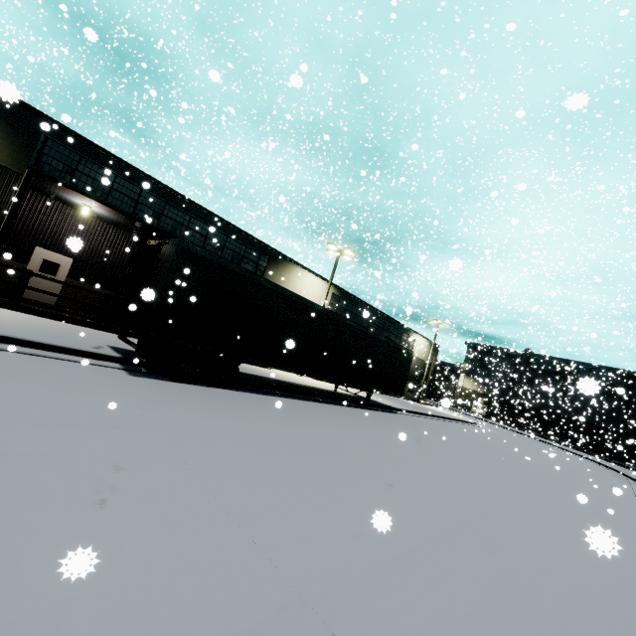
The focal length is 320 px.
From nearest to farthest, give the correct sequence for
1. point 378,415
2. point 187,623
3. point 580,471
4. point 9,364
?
point 187,623
point 9,364
point 378,415
point 580,471

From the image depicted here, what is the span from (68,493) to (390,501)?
14.3 ft

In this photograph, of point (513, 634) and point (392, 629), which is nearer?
point (392, 629)

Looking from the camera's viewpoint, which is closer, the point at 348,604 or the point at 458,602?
the point at 348,604

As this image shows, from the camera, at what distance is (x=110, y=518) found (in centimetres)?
281

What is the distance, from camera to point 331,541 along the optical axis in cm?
352

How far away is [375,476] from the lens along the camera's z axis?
626 cm

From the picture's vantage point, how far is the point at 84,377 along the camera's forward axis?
6.86 m

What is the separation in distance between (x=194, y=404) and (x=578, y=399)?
75596mm

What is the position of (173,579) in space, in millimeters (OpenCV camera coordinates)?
(-1078, 1952, 2371)

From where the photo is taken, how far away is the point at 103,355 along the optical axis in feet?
28.2

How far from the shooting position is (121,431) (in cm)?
467

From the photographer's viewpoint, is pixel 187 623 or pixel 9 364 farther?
pixel 9 364

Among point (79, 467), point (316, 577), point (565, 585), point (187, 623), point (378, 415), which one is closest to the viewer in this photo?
point (187, 623)

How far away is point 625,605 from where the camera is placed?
13.7ft

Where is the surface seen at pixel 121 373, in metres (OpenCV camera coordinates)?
(-5.09, 1.43, 8.24)

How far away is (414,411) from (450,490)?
51.6 ft

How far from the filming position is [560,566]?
15.5 feet

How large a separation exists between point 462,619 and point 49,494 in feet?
12.9

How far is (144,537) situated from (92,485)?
0.94 meters

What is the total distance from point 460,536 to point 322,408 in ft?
26.3

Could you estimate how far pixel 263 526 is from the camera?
3412 mm

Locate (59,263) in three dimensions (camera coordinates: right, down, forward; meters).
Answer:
(-12.98, -2.72, 15.95)
